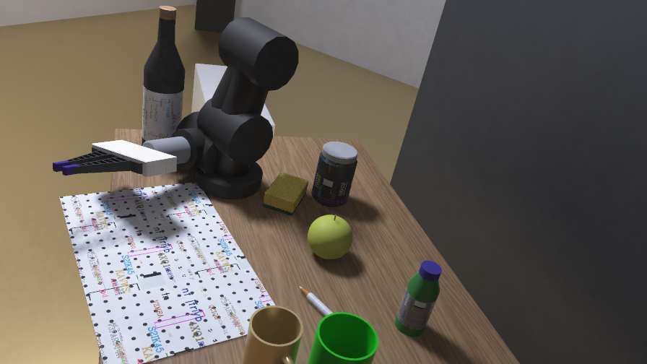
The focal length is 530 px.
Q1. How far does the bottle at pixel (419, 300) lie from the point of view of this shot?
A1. 29.7 inches

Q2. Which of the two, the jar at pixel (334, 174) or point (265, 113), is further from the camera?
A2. point (265, 113)

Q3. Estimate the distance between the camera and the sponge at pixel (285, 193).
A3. 39.4 inches

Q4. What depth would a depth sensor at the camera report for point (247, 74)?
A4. 35.7 inches

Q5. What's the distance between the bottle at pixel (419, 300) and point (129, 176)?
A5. 23.4 inches

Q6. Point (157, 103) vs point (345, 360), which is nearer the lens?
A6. point (345, 360)

